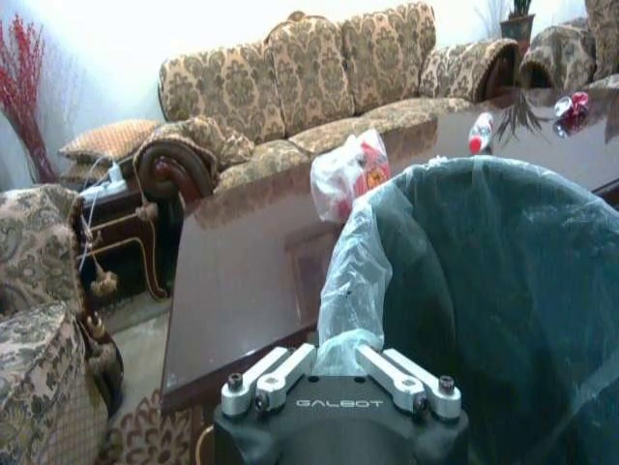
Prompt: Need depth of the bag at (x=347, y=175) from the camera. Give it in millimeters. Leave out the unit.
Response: 749

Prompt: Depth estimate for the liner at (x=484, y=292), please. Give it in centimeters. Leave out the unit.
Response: 28.0

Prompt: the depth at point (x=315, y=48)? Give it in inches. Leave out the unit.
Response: 90.4

